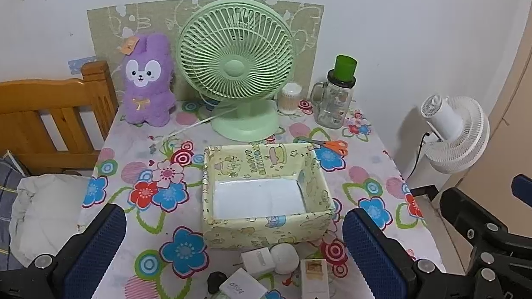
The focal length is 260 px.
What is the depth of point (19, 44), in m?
0.557
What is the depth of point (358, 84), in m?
0.767
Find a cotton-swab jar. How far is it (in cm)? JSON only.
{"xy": [292, 96], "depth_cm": 67.4}
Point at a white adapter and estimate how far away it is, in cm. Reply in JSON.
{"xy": [245, 289], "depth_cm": 33.6}
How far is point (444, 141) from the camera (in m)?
0.698
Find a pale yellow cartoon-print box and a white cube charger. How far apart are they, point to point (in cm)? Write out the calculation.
Pale yellow cartoon-print box: pixel (266, 226), depth ≈ 36.6 cm
White cube charger: pixel (255, 261), depth ≈ 38.2 cm
Difference in the image plane ≈ 6.9 cm
Depth difference = 38.2 - 36.6 = 1.6 cm
Straight-line distance = √(difference in the image plane² + depth difference²) = √(6.9² + 1.6²) = 7.1 cm
